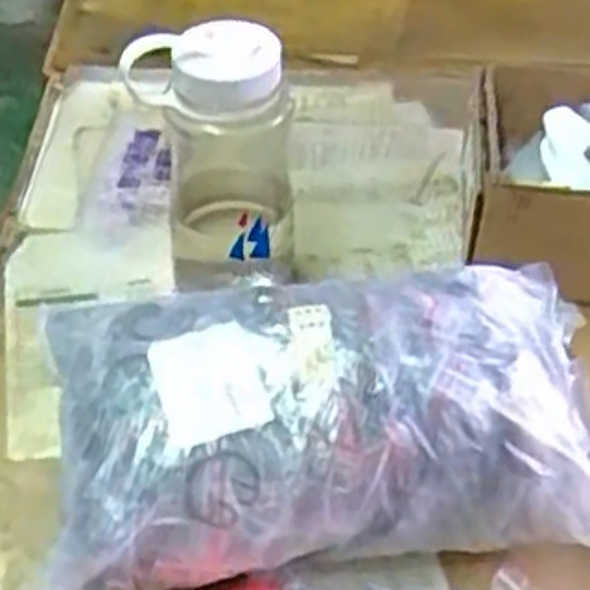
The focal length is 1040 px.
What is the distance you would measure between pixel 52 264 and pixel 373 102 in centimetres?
34.5

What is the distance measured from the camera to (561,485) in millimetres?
541

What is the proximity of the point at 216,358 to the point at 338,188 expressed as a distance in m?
0.31

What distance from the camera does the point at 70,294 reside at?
724 millimetres

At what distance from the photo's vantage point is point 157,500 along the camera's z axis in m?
0.50

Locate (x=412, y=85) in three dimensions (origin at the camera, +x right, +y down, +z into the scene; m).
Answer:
(0.104, -0.188, 0.945)

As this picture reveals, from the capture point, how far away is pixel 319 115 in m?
0.92

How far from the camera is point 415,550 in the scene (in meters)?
0.56

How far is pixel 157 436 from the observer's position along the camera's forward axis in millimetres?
512

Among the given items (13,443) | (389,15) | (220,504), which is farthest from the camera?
(389,15)

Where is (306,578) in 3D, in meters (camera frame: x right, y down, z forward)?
(0.006, 0.149, 0.554)

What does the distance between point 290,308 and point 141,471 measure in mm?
120

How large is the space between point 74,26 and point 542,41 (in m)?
0.46

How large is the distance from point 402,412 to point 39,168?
42.8 cm

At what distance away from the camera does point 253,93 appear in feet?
2.02

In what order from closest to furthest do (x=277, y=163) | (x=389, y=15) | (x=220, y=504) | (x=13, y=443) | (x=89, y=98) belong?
(x=220, y=504)
(x=13, y=443)
(x=277, y=163)
(x=89, y=98)
(x=389, y=15)

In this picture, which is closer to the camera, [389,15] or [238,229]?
[238,229]

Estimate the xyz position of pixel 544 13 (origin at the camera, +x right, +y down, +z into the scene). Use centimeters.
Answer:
(24.6, -27.9, 105.6)

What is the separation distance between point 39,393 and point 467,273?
0.28 m

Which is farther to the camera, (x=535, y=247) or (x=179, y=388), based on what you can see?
(x=535, y=247)

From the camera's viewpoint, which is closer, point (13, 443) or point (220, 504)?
point (220, 504)

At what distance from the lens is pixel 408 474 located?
1.727 ft

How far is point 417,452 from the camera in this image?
1.728 ft
